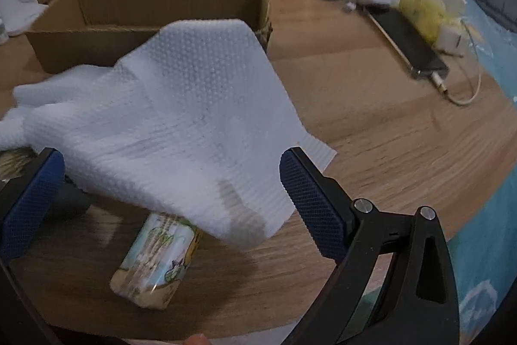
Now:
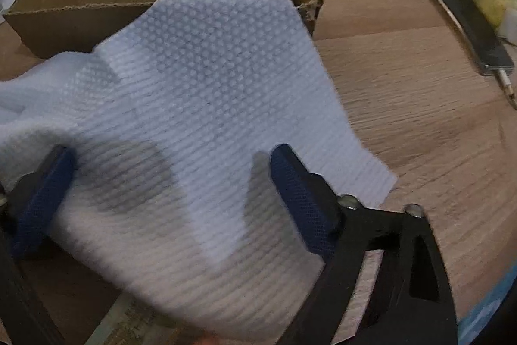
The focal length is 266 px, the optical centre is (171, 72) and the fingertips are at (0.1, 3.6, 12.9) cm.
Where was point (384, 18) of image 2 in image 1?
[330, 43]
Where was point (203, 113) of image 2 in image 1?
[194, 101]
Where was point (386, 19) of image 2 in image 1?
[332, 44]
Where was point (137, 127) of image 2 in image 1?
[149, 108]
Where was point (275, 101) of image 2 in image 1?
[243, 94]
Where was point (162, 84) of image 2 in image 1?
[165, 82]
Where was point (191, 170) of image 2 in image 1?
[188, 137]
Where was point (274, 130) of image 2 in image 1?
[243, 114]
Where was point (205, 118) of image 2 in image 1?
[195, 104]
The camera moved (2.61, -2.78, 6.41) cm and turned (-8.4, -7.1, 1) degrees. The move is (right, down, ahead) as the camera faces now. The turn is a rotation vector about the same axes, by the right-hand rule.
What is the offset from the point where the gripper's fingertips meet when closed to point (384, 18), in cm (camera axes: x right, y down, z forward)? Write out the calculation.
Match in image 1: (330, 43)
Lens distortion: too large to triangulate
Estimated depth ≈ 18.6 cm
Right of the camera ≈ 20.1 cm
Down from the camera ≈ -5.0 cm
Offset = (right, down, depth) - fingertips = (20.1, -5.0, 18.6) - (0.1, 3.6, 12.9) = (20.0, -8.6, 5.7) cm
Would closing now pinch that exact spot? no
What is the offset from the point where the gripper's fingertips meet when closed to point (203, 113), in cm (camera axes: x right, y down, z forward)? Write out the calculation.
Match in image 1: (194, 101)
Lens distortion: small
With the camera's turn undone = (194, 101) rotated by (8.4, 7.1, -1) degrees = (228, 61)
Disparity in y = 61 - 113 = -52 px
Pixels from centre = 61 - 72 = -11 px
Depth = (focal length · move down - pixels from centre · move ahead) / disparity = (266 · (-2.78) - (-11) · 6.41) / (-52) = (-739.48 - (-70.51)) / (-52) = -668.97 / (-52) = 12.9 cm
Right of the camera = (x - centre x) · depth / focal length = (203 - 171) · 12.9 / 266 = 1.6 cm
Down from the camera = (y - centre y) · depth / focal length = (113 - 72) · 12.9 / 266 = 2.0 cm
Offset = (right, down, depth) - fingertips = (1.6, 2.0, 12.9) - (0.1, 3.6, 12.9) = (1.5, -1.6, 0.0) cm
Would closing now pinch that exact spot? maybe
